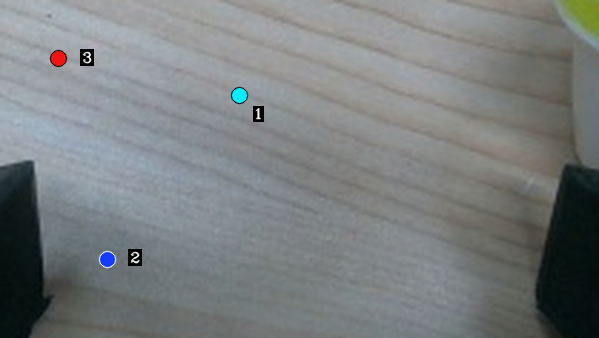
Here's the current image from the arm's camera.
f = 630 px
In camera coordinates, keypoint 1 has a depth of 11.8 cm.
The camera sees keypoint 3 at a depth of 11.9 cm.
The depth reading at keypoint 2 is 10.1 cm.
